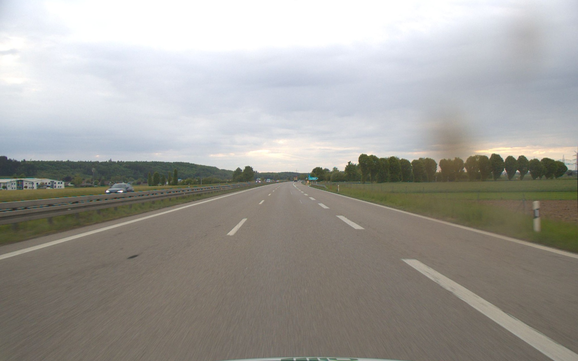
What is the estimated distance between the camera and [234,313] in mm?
5675

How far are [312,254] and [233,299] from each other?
4.02m

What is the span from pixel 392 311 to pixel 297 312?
3.68 ft

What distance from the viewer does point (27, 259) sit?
9431 mm

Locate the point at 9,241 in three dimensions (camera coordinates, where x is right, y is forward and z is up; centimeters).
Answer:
(-684, 1168, -147)

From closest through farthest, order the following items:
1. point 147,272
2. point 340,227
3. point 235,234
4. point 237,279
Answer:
point 237,279 < point 147,272 < point 235,234 < point 340,227

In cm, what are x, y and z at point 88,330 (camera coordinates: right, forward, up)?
(-208, 494, -148)

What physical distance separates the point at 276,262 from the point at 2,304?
14.9 ft

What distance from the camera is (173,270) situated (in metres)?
8.25

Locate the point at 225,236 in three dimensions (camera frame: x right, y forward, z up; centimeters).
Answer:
(-187, 1317, -153)

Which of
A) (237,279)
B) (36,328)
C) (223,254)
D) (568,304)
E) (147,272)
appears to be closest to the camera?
(36,328)

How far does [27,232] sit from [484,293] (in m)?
12.2

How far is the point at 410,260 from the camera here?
9.47 meters

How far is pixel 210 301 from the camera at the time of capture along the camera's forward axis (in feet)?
20.1

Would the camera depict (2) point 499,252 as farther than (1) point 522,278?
Yes

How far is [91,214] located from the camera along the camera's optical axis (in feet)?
62.9

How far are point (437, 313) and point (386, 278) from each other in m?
2.01

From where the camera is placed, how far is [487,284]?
7.38 meters

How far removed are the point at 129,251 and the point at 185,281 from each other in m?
3.68

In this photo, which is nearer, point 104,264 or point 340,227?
point 104,264

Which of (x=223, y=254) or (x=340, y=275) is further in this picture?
(x=223, y=254)

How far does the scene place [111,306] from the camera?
5.93 m

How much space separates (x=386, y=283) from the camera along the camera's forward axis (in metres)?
7.38
